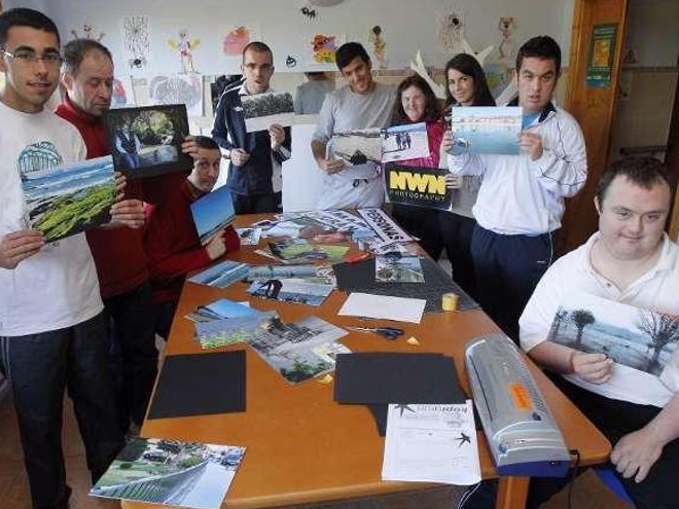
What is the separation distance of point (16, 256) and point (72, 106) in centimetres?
66

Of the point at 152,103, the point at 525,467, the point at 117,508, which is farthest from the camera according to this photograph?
the point at 152,103

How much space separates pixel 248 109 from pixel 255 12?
134cm

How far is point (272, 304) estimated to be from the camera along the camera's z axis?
1.79m

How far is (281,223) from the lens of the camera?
2.78 m

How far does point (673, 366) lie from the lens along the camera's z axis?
1389mm

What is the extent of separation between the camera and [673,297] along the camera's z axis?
54.0 inches

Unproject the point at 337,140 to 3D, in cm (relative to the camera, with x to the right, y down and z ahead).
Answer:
(-1, -60, 281)

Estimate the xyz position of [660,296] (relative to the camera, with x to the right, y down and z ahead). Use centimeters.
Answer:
(83, 11, 138)

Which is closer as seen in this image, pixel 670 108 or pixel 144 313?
pixel 144 313

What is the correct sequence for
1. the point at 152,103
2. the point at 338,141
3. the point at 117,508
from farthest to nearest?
1. the point at 152,103
2. the point at 338,141
3. the point at 117,508

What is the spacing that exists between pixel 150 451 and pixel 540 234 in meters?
1.72

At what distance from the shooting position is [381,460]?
1064 mm

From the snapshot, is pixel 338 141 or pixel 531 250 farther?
pixel 338 141

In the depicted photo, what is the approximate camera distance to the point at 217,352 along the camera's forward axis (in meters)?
1.48

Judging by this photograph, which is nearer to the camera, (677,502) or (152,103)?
(677,502)

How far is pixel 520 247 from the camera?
2214mm

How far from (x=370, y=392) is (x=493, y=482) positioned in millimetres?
569

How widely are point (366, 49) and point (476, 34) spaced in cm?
84

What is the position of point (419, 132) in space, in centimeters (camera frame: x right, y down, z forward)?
(38, -58, 253)

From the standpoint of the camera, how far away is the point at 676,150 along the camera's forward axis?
15.4ft

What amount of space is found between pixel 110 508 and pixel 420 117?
2205 millimetres

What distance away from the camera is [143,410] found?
7.57ft
